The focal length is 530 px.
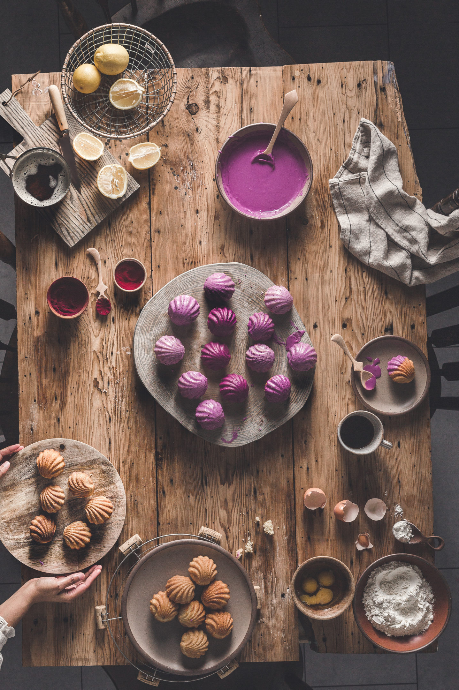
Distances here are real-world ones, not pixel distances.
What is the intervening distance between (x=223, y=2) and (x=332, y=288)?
4.90ft

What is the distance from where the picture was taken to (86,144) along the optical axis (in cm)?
231

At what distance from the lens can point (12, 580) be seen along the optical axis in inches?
129

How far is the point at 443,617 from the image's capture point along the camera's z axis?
2.37 meters

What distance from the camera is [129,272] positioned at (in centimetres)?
240

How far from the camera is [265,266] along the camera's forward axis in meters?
2.47

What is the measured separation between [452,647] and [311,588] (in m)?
1.63

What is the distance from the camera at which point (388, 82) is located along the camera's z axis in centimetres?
245

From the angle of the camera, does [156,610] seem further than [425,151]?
No

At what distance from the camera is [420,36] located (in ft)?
10.9

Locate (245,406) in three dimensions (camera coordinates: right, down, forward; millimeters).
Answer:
(70, 270, 2380)

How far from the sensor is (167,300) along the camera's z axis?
2.36 meters

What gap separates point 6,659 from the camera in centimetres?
323

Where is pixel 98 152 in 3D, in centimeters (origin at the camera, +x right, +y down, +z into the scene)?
(-58, -86, 233)

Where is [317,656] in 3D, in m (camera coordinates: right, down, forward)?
(0.53, 1.89, 3.31)

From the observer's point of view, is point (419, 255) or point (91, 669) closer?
point (419, 255)

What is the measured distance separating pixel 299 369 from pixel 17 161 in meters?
1.53

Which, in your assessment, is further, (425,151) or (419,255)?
(425,151)

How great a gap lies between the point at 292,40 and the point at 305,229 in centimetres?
161

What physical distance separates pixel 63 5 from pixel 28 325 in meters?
1.41

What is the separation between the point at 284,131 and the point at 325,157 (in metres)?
0.23
